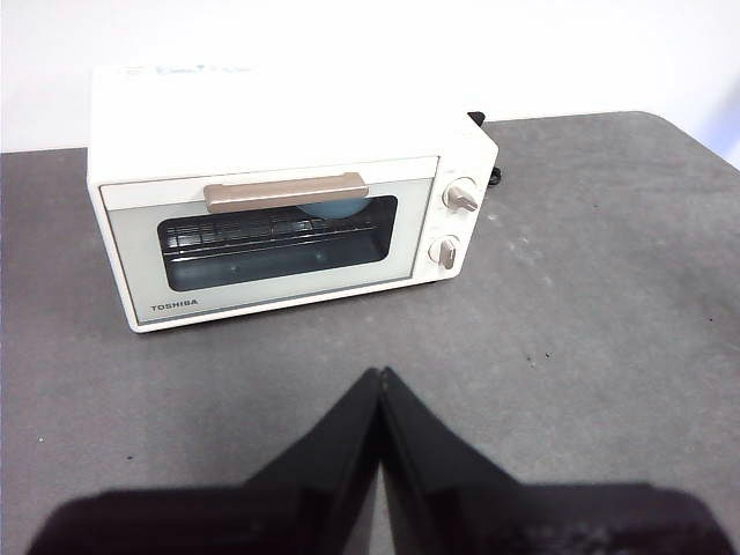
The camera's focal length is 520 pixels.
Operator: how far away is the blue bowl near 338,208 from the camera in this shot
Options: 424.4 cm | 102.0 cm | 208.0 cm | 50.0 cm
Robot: 50.0 cm
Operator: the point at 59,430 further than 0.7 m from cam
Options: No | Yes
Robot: No
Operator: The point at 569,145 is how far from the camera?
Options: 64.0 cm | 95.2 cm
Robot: 95.2 cm
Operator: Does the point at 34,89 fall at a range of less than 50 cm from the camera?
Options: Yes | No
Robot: No
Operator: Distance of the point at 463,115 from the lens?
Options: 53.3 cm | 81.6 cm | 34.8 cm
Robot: 53.3 cm
